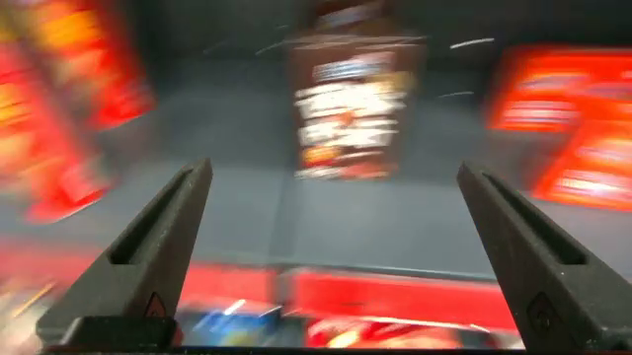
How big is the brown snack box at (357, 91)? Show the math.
Actual size ~ 14.5 cm
Edge pixels: (355, 24), (361, 177)
Size in pixels = sqrt((361 - 355)**2 + (177 - 24)**2) = 153 px
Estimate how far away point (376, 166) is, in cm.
32.5
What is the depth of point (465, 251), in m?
0.283
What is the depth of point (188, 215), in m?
0.097
